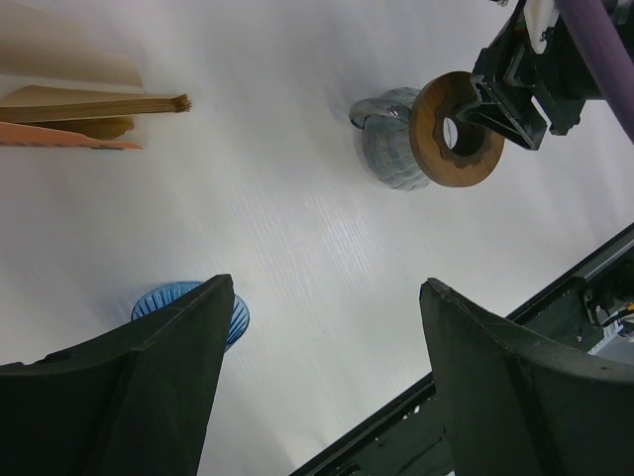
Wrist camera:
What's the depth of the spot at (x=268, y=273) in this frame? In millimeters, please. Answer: 393
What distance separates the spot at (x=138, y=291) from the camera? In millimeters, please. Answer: 348
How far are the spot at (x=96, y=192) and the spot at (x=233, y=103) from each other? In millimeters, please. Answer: 144
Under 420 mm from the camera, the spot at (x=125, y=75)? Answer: yes
